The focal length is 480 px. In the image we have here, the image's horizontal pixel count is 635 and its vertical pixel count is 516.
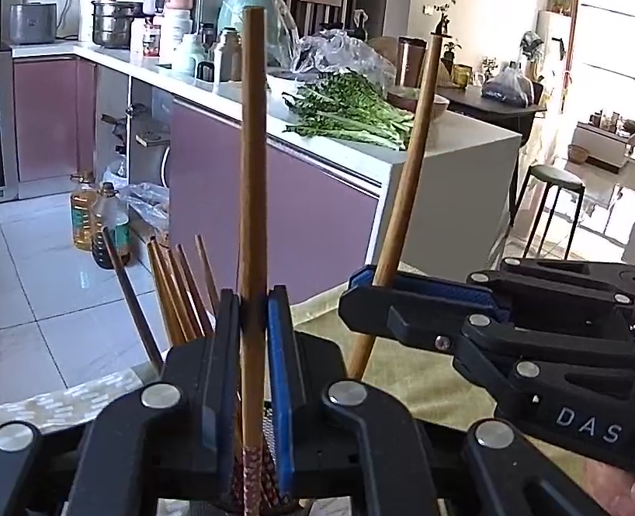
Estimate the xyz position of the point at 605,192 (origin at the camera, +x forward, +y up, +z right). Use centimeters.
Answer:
(390.1, 49.4, 273.7)

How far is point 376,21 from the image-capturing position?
4.095 m

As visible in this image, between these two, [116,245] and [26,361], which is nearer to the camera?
[26,361]

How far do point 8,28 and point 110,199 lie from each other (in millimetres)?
1167

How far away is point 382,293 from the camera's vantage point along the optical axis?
160mm

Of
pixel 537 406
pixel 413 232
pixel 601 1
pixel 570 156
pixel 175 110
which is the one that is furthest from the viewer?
pixel 601 1

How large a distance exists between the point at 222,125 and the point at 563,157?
4697 millimetres

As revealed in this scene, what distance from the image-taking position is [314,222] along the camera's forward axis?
100.2 centimetres

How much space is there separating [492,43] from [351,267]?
17.901 ft

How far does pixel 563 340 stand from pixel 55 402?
1.261 feet

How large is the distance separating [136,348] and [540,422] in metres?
1.497

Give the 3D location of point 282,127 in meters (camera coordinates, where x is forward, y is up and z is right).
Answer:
(0.962, 0.269, -0.069)

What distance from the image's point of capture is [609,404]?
0.107 m

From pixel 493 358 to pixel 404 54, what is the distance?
1.243 m

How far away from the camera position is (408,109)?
1.103 meters

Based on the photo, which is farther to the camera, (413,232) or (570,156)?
(570,156)

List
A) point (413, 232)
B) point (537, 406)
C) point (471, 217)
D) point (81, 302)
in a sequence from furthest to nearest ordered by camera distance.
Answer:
point (81, 302)
point (471, 217)
point (413, 232)
point (537, 406)

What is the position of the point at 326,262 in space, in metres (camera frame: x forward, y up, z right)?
(1.010, -0.010, 0.019)

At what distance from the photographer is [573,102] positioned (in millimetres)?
5554

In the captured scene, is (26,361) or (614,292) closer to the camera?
(614,292)

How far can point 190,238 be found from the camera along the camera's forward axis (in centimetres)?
149.8

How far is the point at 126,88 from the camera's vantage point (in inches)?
65.93

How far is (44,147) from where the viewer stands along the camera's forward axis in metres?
2.070
